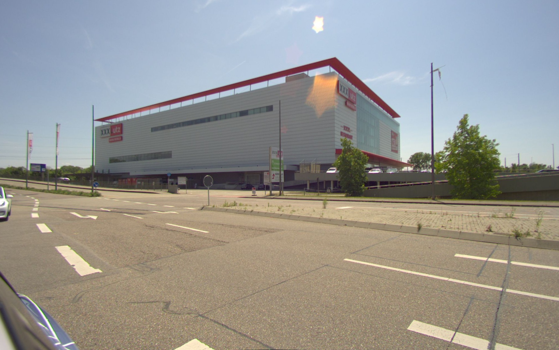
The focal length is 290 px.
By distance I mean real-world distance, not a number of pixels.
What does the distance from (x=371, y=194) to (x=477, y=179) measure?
1082 cm

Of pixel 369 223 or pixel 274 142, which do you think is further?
pixel 274 142

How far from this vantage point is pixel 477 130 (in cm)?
2712

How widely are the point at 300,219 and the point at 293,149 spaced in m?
63.7

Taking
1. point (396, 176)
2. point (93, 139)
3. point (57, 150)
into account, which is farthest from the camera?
point (57, 150)

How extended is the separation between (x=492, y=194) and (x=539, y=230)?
21.6 meters

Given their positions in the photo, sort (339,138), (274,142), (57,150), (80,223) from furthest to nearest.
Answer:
(274,142) → (339,138) → (57,150) → (80,223)

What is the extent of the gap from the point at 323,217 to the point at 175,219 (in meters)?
6.94

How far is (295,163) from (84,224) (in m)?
63.4

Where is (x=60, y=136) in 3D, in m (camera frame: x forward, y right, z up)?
(48.28, -35.73, 6.00)

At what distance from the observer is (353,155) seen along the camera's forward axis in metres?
33.1

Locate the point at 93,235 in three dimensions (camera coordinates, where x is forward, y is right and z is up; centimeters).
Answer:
(916, -572, -188)

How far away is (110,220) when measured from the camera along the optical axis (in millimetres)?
14219

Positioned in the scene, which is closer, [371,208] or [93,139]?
[371,208]

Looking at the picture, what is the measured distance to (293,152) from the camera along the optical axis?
245 feet

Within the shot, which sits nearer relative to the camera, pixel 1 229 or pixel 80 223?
pixel 1 229

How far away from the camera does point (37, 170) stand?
76.2 meters

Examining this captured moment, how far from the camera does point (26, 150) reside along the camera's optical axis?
187ft

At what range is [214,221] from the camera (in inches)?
501

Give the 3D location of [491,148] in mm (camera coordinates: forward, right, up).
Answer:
(26065, 19435, 2215)

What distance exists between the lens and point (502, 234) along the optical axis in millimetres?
7513

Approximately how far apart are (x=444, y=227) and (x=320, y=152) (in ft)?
204

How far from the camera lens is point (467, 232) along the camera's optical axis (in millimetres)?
7700
